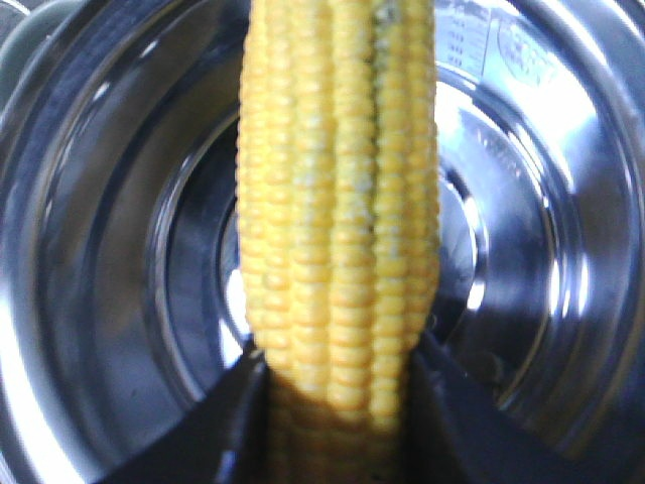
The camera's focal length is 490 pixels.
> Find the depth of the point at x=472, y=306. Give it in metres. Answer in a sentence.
In this image, the depth of the point at x=472, y=306 is roughly 0.225 m.
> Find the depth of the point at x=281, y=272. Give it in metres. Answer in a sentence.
In this image, the depth of the point at x=281, y=272 is roughly 0.096 m.
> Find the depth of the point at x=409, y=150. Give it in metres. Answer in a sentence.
In this image, the depth of the point at x=409, y=150 is roughly 0.096 m.
